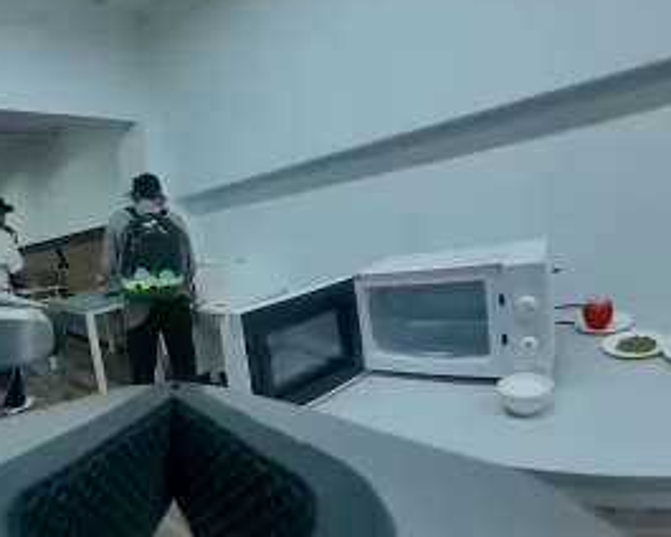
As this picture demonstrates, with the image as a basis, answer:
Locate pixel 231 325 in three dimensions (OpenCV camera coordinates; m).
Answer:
(-0.194, 0.114, 0.728)

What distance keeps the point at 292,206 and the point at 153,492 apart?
2376 millimetres

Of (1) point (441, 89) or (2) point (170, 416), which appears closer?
(2) point (170, 416)

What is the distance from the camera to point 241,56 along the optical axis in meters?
2.201

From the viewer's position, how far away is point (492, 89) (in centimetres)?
162.1

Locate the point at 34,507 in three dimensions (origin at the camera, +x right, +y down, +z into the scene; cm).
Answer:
(-4.7, 4.5, 4.9)

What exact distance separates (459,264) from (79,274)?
13.271 ft

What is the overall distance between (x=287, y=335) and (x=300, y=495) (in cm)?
75.9

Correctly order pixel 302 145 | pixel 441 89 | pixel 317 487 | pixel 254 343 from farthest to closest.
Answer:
pixel 302 145 > pixel 441 89 > pixel 254 343 > pixel 317 487

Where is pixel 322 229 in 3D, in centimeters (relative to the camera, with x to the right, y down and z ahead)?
(-7.0, -23.3, 234.6)

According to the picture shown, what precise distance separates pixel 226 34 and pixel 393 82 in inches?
49.54

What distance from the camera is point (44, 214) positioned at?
3.711 metres

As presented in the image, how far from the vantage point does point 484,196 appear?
1865 millimetres

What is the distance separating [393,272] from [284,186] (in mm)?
1631

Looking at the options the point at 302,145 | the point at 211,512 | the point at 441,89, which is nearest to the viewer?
the point at 211,512

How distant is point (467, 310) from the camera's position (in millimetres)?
947

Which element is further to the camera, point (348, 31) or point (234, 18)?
point (234, 18)

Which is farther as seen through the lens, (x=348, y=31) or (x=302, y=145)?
(x=302, y=145)

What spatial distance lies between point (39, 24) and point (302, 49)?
1935 millimetres

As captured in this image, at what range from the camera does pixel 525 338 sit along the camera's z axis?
2.548 feet

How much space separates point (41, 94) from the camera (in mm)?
1861

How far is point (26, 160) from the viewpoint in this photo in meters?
3.667

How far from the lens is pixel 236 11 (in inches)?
83.69
